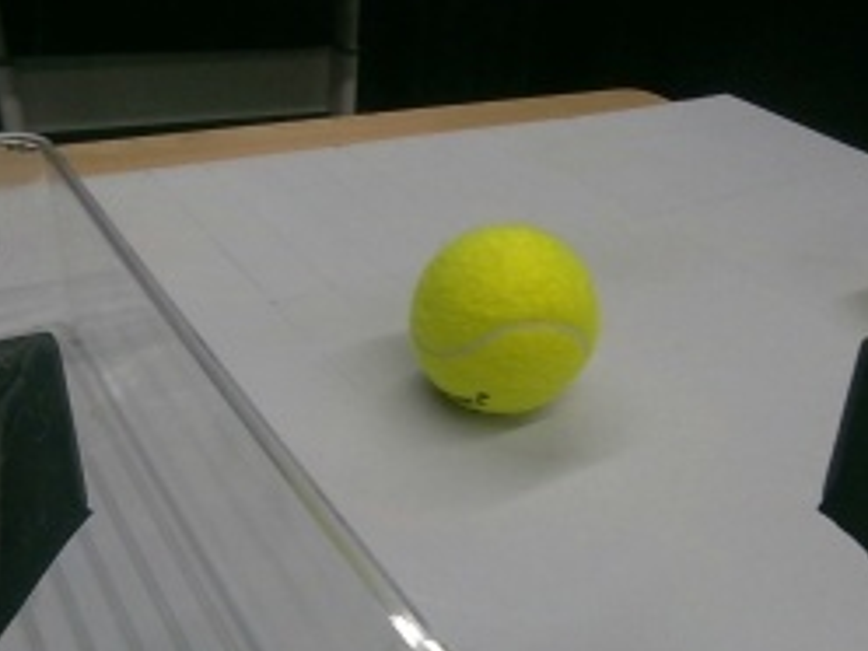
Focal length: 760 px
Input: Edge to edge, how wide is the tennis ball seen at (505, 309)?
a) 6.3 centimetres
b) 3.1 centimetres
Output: a)
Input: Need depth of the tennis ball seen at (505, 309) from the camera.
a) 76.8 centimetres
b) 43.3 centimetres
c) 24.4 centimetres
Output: c)
